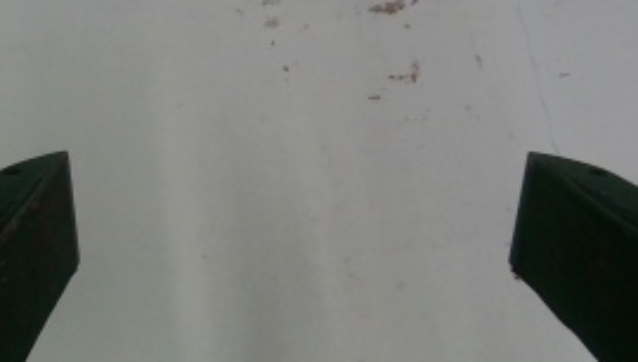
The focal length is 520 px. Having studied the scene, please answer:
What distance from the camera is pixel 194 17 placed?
224mm

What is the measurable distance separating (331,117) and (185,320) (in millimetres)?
105

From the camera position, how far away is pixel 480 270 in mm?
227

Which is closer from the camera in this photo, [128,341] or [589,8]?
[128,341]

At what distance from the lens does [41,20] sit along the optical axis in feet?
0.70

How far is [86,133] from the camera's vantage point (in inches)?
8.26

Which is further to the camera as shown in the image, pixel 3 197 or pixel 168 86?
pixel 168 86

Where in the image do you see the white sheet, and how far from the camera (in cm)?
(218, 157), 21.7 cm

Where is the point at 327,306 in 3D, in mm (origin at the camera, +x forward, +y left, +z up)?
(215, -3, -51)

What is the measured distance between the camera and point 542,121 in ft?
0.80

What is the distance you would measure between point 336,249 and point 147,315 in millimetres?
82

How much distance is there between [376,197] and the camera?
0.739 feet

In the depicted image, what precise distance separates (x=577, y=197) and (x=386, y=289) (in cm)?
13.9

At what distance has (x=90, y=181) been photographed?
0.681ft

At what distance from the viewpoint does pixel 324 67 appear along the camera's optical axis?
0.23 metres

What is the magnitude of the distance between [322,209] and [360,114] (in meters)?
0.04

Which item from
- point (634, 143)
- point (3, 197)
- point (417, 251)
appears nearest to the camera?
point (3, 197)

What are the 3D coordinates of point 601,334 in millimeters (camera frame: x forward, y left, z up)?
(86, -42, -23)
